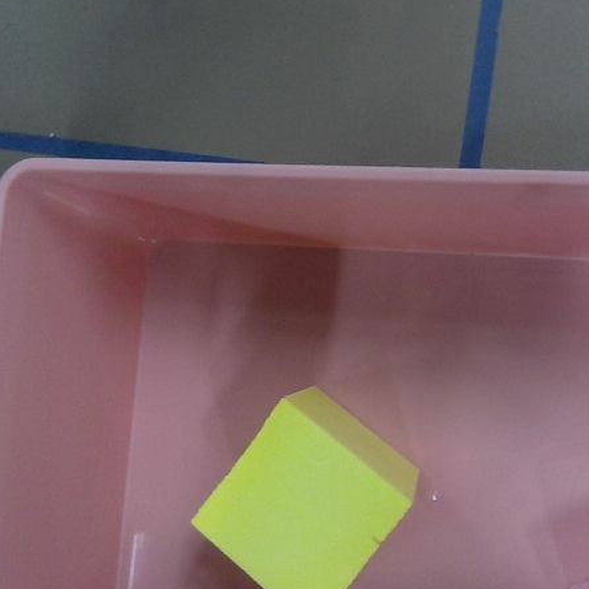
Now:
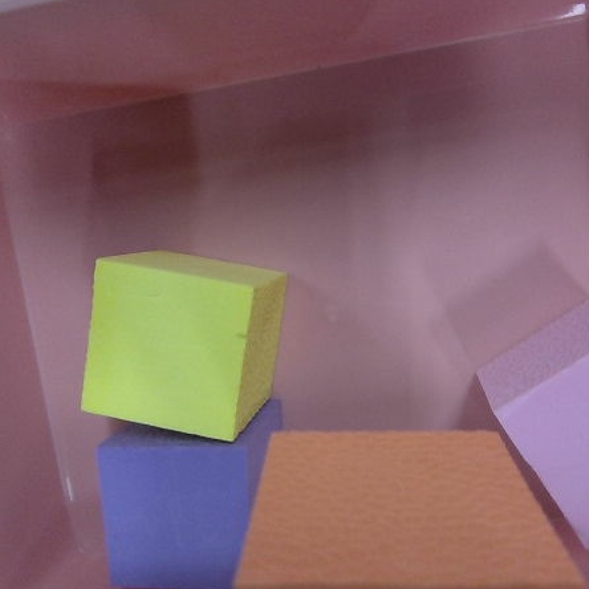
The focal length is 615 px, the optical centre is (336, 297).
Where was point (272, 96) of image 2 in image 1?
[421, 270]
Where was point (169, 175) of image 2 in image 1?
[304, 319]
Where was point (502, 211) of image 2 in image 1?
out of view
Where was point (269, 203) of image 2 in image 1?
[395, 368]
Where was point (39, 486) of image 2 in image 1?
out of view
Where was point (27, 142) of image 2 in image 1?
[180, 258]
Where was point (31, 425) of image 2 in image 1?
[106, 529]
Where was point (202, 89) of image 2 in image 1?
[356, 249]
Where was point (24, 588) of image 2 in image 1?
out of view
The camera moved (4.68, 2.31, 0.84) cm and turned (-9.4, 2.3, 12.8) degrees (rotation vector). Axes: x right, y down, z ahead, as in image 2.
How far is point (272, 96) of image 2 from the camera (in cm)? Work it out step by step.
In image 1: (421, 270)
Lens distortion: small
Corrected for the turn = (421, 270) rotated by (9.4, -2.3, -12.8) degrees = (378, 152)
Disparity in x = 378 - 272 = 106 px
Pixels from centre = 378 - 336 = 42 px
Depth = (focal length × move right - pixels from centre × move ahead) / disparity = (615 × 4.68 - 42 × 0.84) / 106 = (2878.2 - 35.28) / 106 = 2842.92 / 106 = 26.8 cm
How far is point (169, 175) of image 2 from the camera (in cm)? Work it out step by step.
In image 1: (304, 319)
Lens distortion: small
Corrected for the turn = (304, 319) rotated by (9.4, -2.3, -12.8) degrees = (273, 228)
Disparity in x = 273 - 169 = 104 px
Pixels from centre = 273 - 336 = -63 px
Depth = (focal length × move right - pixels from centre × move ahead) / disparity = (615 × 4.68 - (-63) × 0.84) / 104 = (2878.2 - (-52.92)) / 104 = 2931.12 / 104 = 28.2 cm
